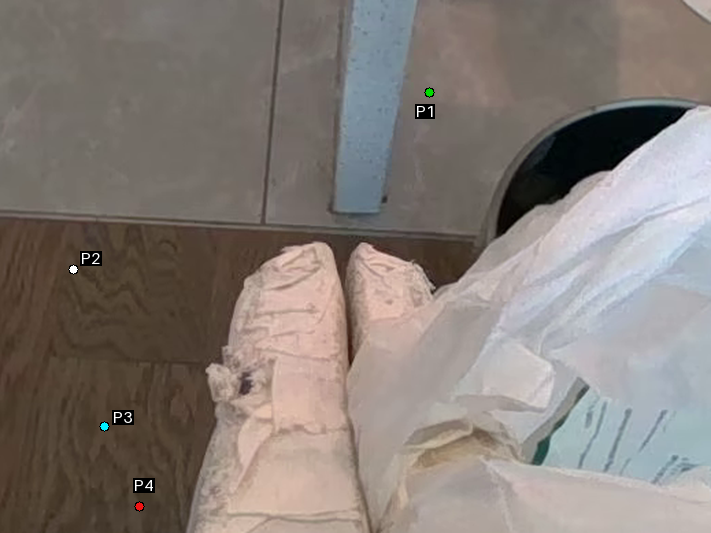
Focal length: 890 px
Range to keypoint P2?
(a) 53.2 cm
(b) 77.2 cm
(b) 77.2 cm
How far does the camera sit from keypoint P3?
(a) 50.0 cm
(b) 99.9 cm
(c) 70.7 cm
(c) 70.7 cm
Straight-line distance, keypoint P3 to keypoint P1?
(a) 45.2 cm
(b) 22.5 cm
(a) 45.2 cm
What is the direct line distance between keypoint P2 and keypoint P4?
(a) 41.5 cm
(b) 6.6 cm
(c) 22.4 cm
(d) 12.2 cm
(c) 22.4 cm
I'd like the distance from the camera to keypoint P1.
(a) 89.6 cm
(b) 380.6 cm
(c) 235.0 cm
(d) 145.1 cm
(a) 89.6 cm
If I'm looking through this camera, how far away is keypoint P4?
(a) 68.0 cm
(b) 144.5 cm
(a) 68.0 cm
